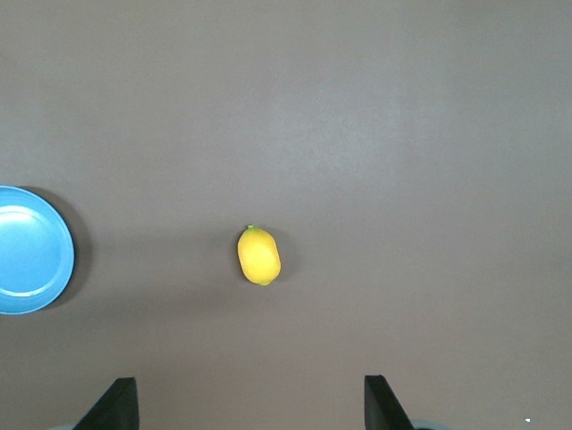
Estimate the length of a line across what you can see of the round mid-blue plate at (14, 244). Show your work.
Actual size ≈ 19.3 cm
Edge pixels: (14, 188), (14, 313)
Apparent size = 313 - 188 = 125 px
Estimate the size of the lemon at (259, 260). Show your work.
Actual size ≈ 8.9 cm
Edge pixels: (251, 226), (266, 285)
Apparent size = sqrt((266 - 251)^2 + (285 - 226)^2) = 61 px
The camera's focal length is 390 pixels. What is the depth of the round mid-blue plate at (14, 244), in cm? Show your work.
Depth = focal length * actual size / apparent size = 390 * 19.3 / 125 = 60.2 cm
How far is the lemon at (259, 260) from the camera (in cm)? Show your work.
Depth = focal length * actual size / apparent size = 390 * 8.9 / 61 = 56.9 cm
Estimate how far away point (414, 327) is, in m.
0.636
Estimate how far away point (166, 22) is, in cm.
55.2
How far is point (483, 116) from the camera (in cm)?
58.6
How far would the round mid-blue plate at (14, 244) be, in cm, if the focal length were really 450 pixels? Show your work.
Depth = focal length * actual size / apparent size = 450 * 19.3 / 125 = 69.5 cm
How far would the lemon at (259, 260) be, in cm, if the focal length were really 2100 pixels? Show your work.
Depth = focal length * actual size / apparent size = 2100 * 8.9 / 61 = 306.4 cm
